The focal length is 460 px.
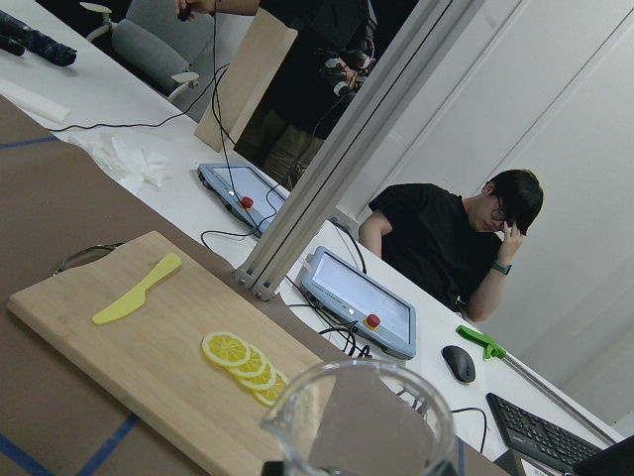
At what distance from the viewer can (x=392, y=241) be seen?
5.660ft

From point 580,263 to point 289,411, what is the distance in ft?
8.649

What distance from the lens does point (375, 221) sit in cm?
176.1

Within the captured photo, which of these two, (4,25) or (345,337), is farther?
(4,25)

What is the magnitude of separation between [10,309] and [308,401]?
378 millimetres

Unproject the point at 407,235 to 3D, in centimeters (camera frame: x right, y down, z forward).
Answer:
(33.4, -0.4, 171.2)

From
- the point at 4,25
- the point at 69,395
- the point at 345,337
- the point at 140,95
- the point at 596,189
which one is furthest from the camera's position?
the point at 596,189

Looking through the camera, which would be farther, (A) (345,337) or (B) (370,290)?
(B) (370,290)

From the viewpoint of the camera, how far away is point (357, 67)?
122.6cm

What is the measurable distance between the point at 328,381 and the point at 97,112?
3.598 ft

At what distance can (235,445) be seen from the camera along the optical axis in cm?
46.1

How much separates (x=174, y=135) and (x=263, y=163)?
0.481 meters

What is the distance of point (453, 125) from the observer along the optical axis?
237.5 cm

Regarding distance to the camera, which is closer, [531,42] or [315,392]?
[315,392]

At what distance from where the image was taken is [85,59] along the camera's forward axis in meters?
1.321

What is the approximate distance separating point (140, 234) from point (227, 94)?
0.728 meters

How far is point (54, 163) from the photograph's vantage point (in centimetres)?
67.8

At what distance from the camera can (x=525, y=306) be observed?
2591 millimetres

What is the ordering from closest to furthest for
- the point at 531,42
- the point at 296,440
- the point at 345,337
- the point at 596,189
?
1. the point at 296,440
2. the point at 345,337
3. the point at 531,42
4. the point at 596,189

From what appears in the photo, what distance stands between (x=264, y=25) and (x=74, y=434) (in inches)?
42.43

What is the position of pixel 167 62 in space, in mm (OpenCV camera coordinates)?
(-743, -858, 2264)

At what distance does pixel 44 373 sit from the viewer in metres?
0.426

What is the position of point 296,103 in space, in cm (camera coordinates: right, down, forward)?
(-7.3, -45.2, 155.9)
